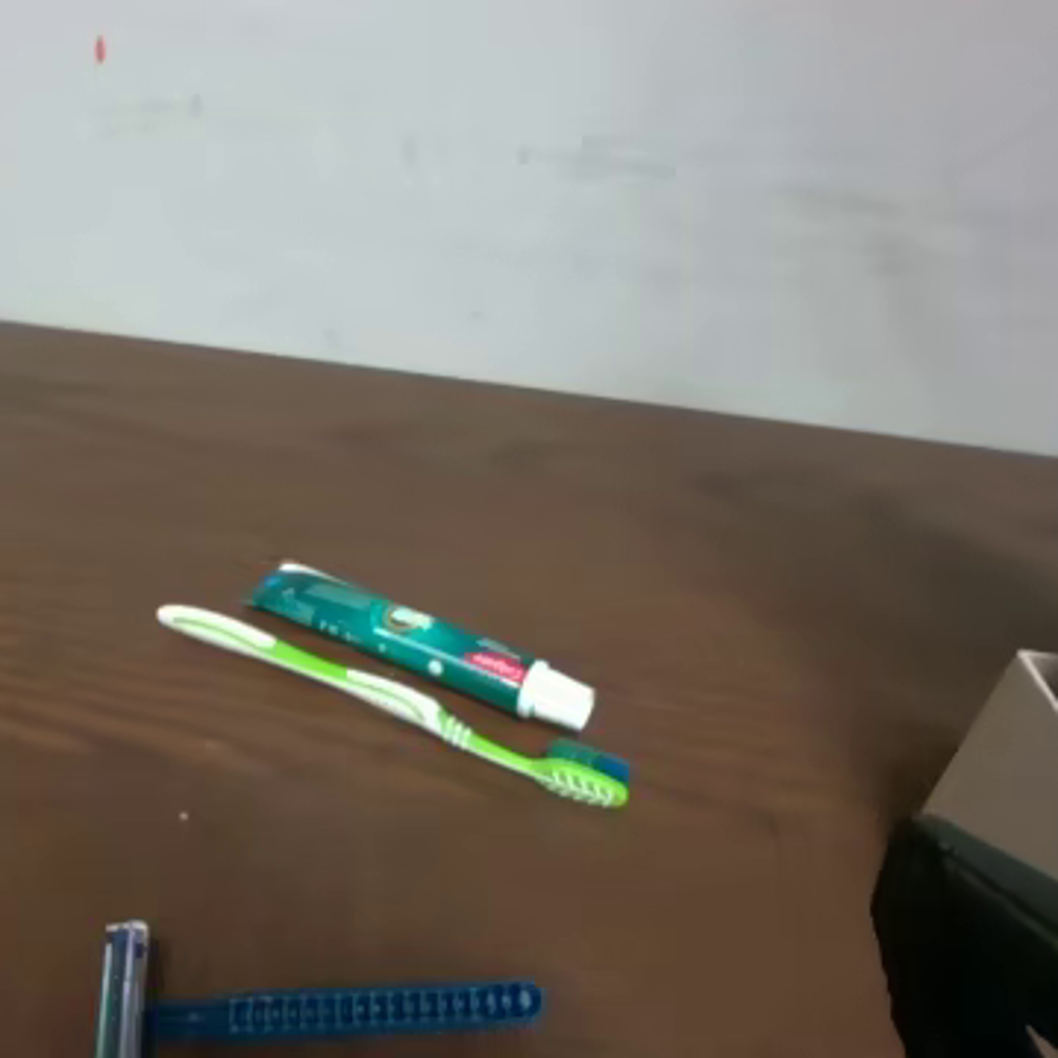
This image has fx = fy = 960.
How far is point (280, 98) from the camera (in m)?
0.538
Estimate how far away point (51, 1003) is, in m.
0.244
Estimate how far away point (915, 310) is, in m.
0.576
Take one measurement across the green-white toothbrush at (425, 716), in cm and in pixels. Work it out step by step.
Actual span ≈ 18.4 cm
Opposite edges: (159, 621), (626, 789)
Apparent span = √((626 - 159)² + (789 - 621)²) = 496 px
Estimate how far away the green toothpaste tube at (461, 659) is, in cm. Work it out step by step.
Actual span ≈ 14.2 cm
Opposite edges: (265, 578), (588, 712)
Apparent span = √((588 - 265)² + (712 - 578)²) = 350 px
Distance = focal length · actual span / apparent span = 960 · 14.2 / 350 = 38.9 cm
